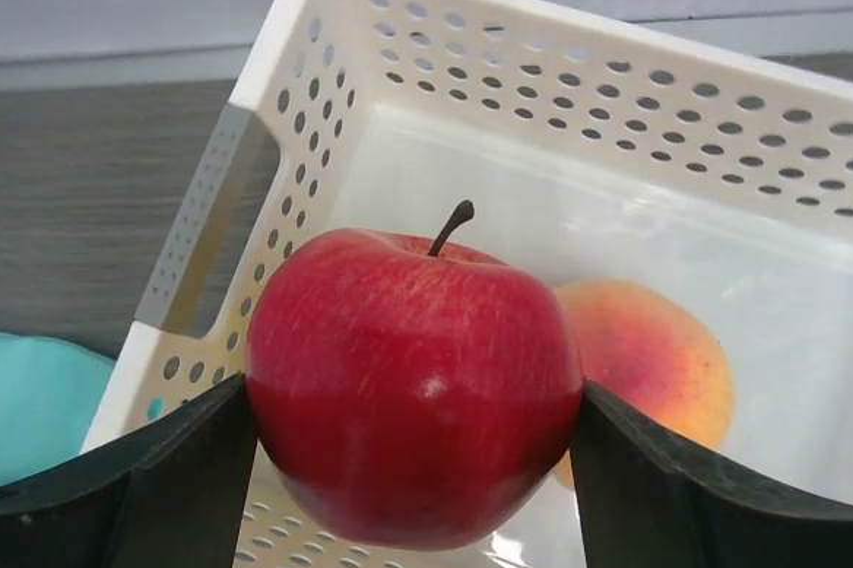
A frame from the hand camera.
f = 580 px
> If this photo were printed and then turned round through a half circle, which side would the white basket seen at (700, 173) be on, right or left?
left
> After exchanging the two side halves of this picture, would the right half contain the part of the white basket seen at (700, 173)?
no
